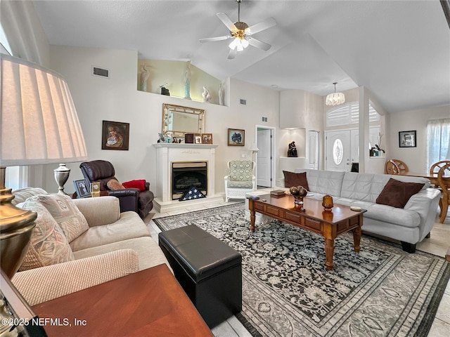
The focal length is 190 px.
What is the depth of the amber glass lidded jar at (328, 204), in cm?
226.0
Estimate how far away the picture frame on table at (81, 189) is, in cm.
303.9
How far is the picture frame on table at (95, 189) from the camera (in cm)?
253.1
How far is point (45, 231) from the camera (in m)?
1.010
